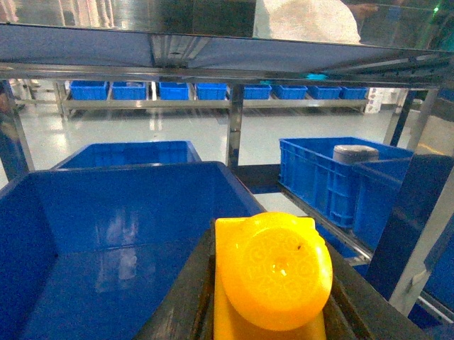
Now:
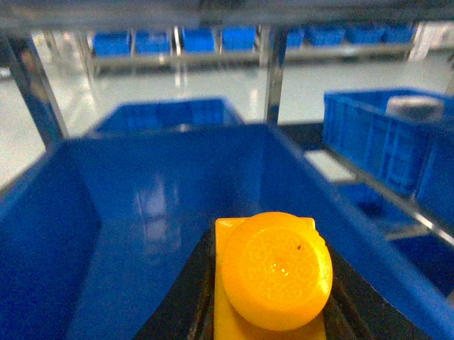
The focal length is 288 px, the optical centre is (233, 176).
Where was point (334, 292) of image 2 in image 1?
on the gripper
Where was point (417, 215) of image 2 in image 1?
[357, 246]
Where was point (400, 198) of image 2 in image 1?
[342, 232]
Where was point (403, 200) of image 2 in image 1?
[345, 233]
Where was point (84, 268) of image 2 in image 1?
[35, 296]
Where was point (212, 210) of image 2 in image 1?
[168, 240]
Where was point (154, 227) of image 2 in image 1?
[111, 257]
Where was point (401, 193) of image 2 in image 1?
[343, 227]
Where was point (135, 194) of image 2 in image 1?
[94, 226]
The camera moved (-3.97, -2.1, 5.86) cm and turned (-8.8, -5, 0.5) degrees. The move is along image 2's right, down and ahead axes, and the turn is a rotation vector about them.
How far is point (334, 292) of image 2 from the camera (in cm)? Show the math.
Same point in image 1: it moves with the camera, so can't triangulate
Depth by eye: about 7.2 cm
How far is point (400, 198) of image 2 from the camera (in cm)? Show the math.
Same point in image 1: (342, 232)
Lens distortion: small
Corrected for the turn = (342, 232) rotated by (8.8, 5, -0.5) degrees = (370, 187)
Parallax in x = 370 - 400 = -30 px
Pixels from centre = 370 - 233 = 137 px
Depth = (focal length * move right - pixels from centre * move ahead) / parallax = (288 * (-3.97) - 137 * 5.86) / (-30) = (-1143.36 - 802.82) / (-30) = -1946.18 / (-30) = 64.9 cm
